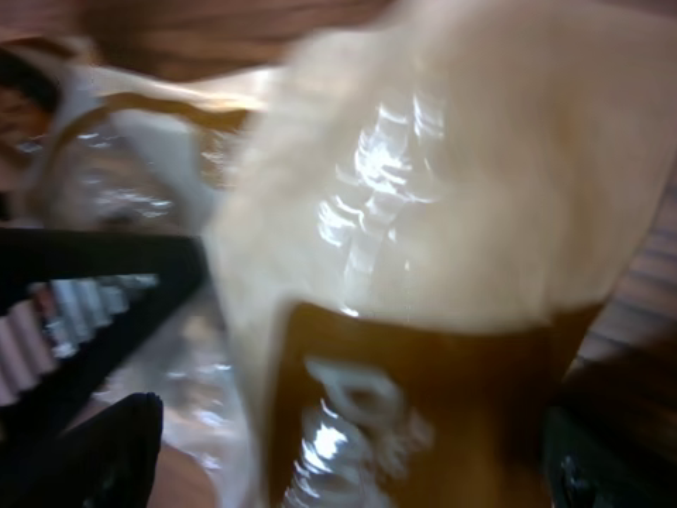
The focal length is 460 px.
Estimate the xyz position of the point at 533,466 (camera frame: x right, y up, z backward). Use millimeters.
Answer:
(42, -45, -96)

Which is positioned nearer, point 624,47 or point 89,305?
point 624,47

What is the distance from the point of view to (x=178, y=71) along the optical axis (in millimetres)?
145

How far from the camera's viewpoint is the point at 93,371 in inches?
4.49

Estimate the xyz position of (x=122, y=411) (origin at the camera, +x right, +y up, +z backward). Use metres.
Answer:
(-0.039, -0.028, -0.083)

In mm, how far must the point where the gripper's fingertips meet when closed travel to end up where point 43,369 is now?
72

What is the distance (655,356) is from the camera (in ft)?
0.258

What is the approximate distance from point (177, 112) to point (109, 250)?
0.044 metres

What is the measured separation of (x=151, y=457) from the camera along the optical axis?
93 mm

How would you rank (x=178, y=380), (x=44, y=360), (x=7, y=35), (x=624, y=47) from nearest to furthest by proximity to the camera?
(x=624, y=47) → (x=44, y=360) → (x=178, y=380) → (x=7, y=35)

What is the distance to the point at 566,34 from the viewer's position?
7.6cm

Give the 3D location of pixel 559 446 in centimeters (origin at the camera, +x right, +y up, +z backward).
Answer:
(4.2, -3.7, -8.6)

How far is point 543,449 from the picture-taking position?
3.68 inches

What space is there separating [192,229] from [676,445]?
0.405ft

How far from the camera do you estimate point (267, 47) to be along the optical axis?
11.9 cm

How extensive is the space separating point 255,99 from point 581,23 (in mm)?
78

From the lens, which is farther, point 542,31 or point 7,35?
point 7,35

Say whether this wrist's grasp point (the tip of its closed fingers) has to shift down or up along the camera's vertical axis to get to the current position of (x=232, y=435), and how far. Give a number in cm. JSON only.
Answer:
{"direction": "down", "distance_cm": 1.9}

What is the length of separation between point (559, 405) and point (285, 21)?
107 millimetres

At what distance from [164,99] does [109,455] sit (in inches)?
3.78

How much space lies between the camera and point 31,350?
0.345ft

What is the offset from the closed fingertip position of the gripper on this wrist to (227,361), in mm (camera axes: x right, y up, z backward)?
(-35, 3, -39)

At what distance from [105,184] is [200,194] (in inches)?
1.43

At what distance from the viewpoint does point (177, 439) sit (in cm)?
14.8

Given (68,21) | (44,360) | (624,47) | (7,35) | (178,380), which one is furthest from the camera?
(7,35)

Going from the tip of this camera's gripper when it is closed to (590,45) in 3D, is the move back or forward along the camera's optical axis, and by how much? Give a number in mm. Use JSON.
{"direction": "back", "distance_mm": 21}

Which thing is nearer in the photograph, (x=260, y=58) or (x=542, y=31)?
(x=542, y=31)
